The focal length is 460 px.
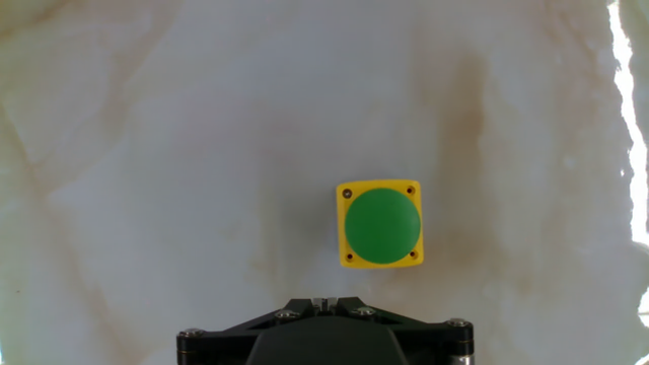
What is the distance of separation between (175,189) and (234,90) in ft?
0.353

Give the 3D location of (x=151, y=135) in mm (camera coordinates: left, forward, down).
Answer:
(166, 430, -50)

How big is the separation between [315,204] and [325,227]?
0.024 meters

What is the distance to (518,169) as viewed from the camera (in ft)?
1.430

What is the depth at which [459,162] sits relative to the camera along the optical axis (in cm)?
43.5

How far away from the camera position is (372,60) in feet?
1.415

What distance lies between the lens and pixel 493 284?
0.439 metres

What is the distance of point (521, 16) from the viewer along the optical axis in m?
0.432

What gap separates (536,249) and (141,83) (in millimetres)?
405

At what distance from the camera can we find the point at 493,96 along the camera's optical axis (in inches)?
17.07

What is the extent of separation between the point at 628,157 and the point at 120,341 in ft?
1.681

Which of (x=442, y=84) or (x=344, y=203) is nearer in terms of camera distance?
(x=344, y=203)

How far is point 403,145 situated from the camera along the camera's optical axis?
0.434 m

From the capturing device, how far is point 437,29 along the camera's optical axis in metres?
0.431

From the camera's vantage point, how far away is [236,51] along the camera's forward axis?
43.0cm

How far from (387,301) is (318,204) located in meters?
0.114

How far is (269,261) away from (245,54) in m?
0.196

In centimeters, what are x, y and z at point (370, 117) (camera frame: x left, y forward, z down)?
(-4.0, 43.3, -6.8)

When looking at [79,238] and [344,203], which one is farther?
[79,238]

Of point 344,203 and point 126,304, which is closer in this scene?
point 344,203

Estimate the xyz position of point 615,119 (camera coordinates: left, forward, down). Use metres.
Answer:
(-0.272, 0.435, -0.066)
